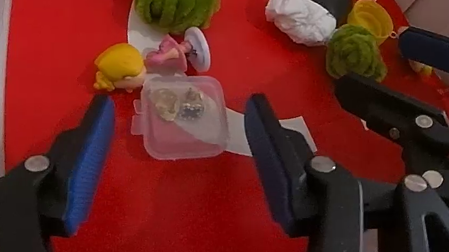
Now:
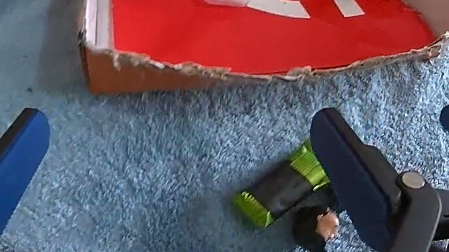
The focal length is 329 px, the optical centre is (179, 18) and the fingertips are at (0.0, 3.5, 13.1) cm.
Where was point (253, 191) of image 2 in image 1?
out of view
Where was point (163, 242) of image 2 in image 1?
out of view
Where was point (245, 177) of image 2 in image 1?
out of view
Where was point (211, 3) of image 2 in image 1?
[160, 156]
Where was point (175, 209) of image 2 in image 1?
out of view
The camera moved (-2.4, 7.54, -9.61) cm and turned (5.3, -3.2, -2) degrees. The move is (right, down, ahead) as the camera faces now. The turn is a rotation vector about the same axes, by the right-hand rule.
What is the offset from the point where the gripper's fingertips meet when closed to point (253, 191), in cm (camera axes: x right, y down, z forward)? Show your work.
Same point in image 1: out of view, so can't triangulate
Depth by eye: about 13.6 cm
Right of the camera: about 3.4 cm
Down from the camera: about 8.1 cm
Offset = (right, down, depth) - fingertips = (3.4, 8.1, 13.6) - (0.0, 3.5, 13.1) = (3.4, 4.6, 0.5) cm
Would the fingertips close on that exact spot? no
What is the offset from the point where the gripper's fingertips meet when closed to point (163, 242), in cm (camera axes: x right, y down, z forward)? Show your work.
Same point in image 1: out of view, so can't triangulate
Depth by eye: about 12.4 cm
Right of the camera: about -0.7 cm
Down from the camera: about 10.1 cm
Offset = (right, down, depth) - fingertips = (-0.7, 10.1, 12.4) - (0.0, 3.5, 13.1) = (-0.7, 6.6, -0.7) cm
Would the fingertips close on that exact spot? no
